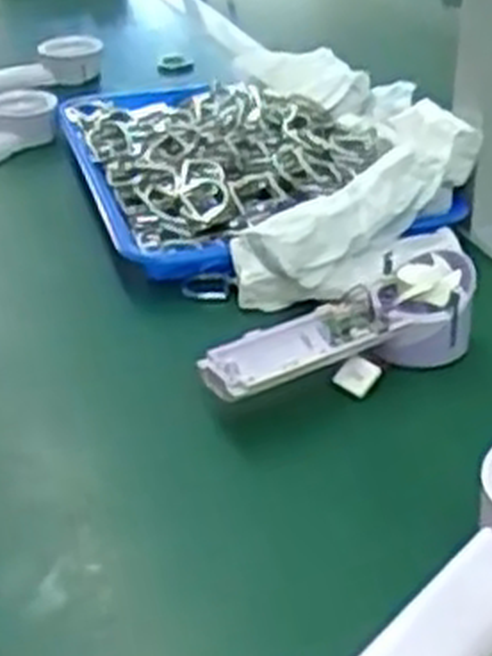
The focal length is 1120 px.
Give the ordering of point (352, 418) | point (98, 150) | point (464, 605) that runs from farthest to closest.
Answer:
point (98, 150), point (352, 418), point (464, 605)

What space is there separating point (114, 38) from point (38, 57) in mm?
262

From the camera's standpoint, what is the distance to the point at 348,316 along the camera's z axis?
0.666 meters

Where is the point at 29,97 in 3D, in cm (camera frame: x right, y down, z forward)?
(-19.6, -20.9, 102.6)

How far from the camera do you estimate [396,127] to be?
35.23 inches

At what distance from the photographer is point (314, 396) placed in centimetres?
64.5

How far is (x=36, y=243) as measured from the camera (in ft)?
2.709

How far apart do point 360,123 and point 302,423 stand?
13.97 inches

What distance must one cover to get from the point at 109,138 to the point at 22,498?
43.4cm

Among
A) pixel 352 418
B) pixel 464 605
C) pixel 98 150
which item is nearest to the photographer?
pixel 464 605

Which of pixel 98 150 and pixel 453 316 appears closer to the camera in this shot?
pixel 453 316

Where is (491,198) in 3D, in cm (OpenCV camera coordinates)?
(18.0, -9.5, 81.8)

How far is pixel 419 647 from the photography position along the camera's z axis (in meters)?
0.430

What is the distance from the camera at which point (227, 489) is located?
0.573 metres

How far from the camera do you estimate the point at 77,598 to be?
20.05 inches

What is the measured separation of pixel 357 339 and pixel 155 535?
179 mm

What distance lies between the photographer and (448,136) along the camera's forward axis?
0.785 m

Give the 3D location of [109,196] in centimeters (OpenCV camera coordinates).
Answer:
(-10.4, -10.0, 85.8)

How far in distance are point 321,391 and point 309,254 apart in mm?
118

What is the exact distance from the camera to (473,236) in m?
0.829

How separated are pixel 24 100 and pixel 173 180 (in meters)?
0.254

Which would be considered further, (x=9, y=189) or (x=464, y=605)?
(x=9, y=189)

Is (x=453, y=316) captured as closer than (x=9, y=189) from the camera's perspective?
Yes
